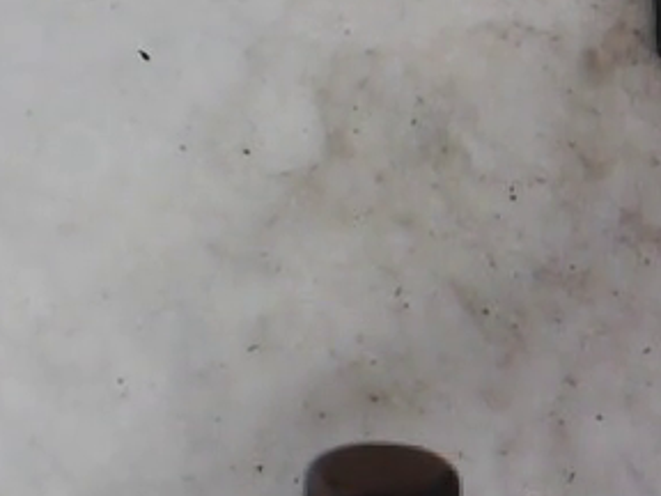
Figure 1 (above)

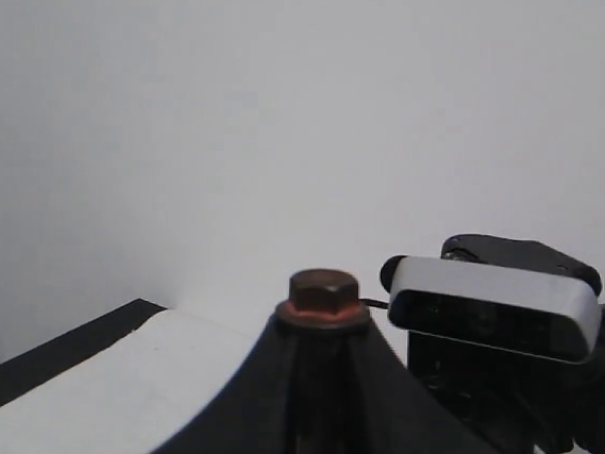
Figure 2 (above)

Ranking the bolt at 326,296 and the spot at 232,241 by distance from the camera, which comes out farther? the spot at 232,241
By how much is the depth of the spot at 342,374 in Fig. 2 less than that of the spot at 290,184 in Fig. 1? 162mm
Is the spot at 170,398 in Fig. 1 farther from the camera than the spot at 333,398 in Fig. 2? yep
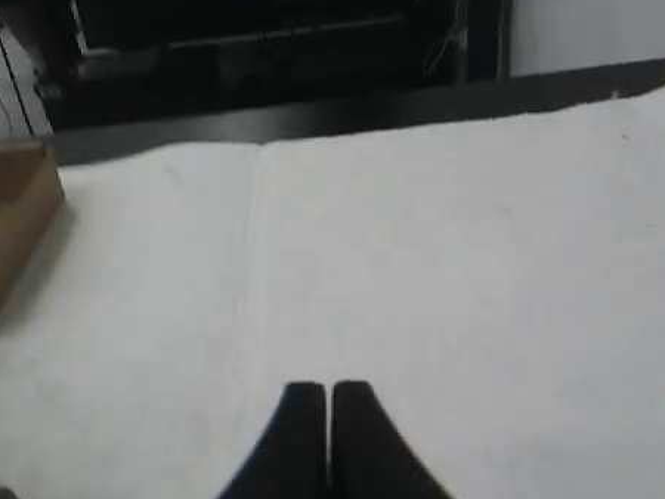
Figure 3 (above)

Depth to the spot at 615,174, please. 469mm
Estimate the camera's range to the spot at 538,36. 1094mm
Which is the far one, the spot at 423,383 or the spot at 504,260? the spot at 504,260
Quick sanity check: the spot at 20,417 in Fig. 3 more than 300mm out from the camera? yep
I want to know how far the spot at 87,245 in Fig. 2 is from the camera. 915mm
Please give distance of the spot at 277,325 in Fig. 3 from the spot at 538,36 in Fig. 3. 858mm
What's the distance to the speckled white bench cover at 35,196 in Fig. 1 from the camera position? 261mm
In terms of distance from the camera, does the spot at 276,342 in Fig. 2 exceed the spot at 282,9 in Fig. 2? nope
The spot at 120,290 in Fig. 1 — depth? 256mm
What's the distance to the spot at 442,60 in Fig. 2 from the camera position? 599mm
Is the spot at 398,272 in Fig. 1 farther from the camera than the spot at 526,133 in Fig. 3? nope
